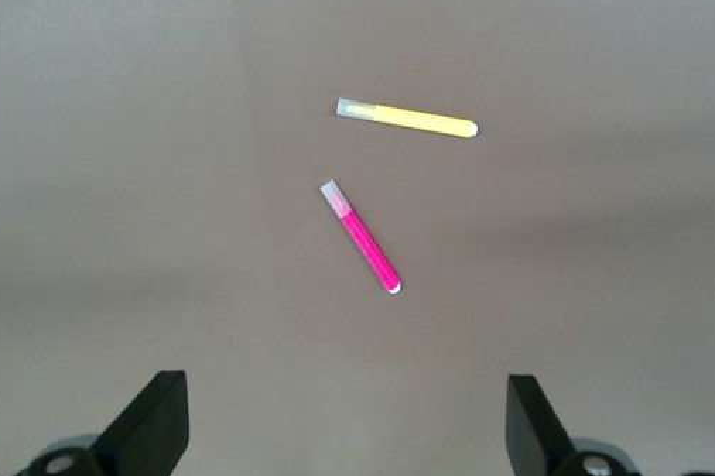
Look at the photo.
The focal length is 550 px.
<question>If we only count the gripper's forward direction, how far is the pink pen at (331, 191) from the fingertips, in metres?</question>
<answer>0.377 metres</answer>
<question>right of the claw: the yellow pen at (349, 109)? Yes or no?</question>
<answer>no</answer>
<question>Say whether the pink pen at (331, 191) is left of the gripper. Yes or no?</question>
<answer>yes</answer>
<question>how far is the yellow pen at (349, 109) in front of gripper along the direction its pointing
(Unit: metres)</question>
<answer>0.363 metres</answer>
